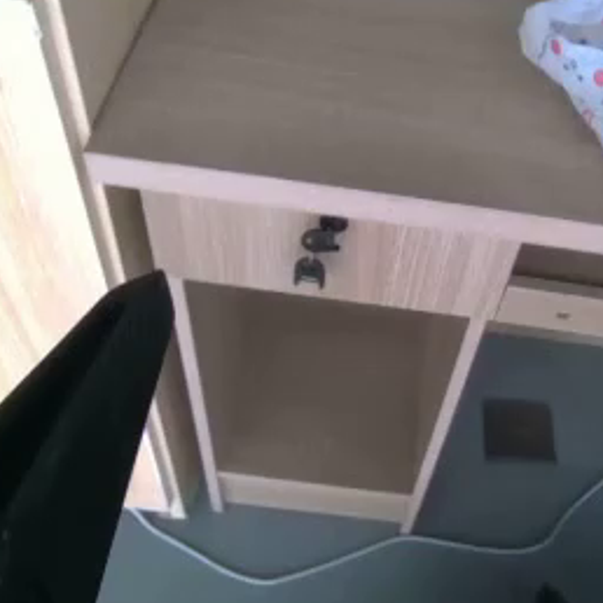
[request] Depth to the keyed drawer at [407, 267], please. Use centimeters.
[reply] In this image, the depth of the keyed drawer at [407, 267] is roughly 61.1 centimeters.
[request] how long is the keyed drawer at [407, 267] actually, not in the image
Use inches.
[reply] The maximum extent of the keyed drawer at [407, 267] is roughly 11.3 inches.
